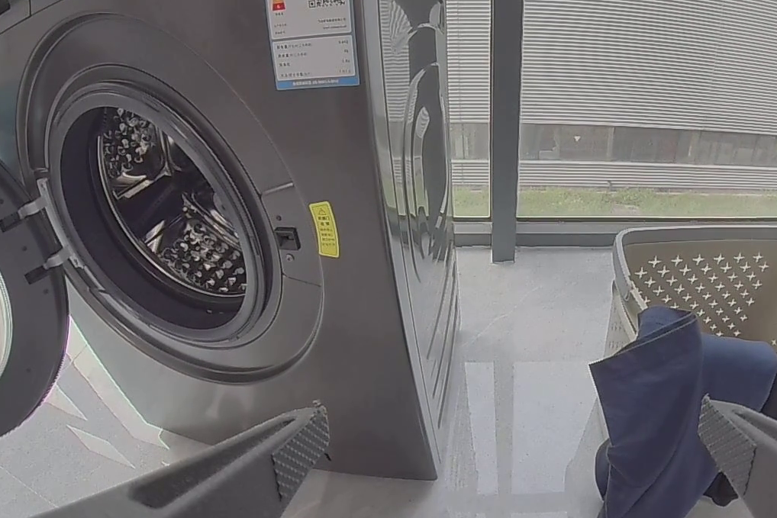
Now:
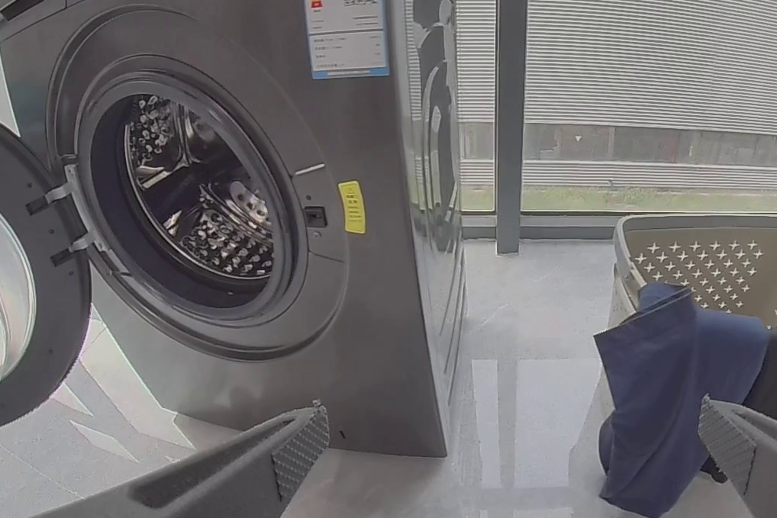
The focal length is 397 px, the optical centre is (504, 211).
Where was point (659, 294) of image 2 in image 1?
[661, 320]
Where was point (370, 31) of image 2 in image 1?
[337, 35]
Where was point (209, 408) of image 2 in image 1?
[197, 423]
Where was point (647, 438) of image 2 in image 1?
[646, 468]
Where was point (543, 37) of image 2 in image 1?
[540, 37]
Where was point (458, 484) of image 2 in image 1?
[449, 507]
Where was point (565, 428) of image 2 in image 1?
[560, 447]
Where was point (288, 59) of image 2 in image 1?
[251, 69]
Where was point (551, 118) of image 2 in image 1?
[548, 119]
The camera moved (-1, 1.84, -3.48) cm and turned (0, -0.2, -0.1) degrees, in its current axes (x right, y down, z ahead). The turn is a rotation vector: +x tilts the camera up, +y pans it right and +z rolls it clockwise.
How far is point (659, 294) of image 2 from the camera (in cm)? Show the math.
In image 1: (661, 320)
Lens distortion: too large to triangulate
Depth ≈ 42.3 cm
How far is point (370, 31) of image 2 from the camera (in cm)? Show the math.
In image 1: (337, 35)
Lens distortion: too large to triangulate
Depth ≈ 28.6 cm
